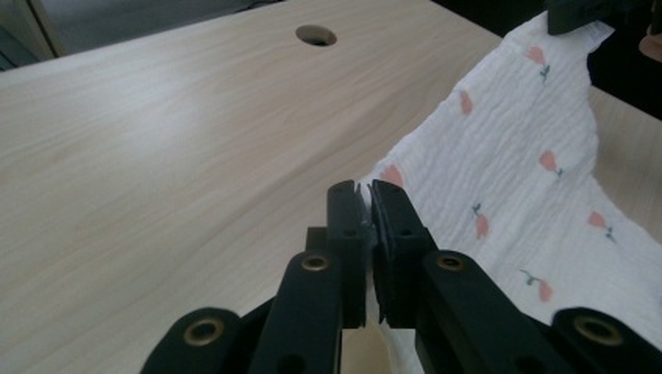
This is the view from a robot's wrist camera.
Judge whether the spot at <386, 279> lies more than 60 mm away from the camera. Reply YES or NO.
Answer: YES
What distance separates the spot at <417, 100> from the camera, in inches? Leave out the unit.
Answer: 13.9
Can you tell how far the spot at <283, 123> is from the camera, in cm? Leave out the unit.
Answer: 29.5
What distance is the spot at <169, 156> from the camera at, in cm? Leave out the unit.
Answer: 25.0
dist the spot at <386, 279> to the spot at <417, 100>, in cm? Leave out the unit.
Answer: 30.6
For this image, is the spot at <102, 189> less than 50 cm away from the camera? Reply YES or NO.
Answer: YES
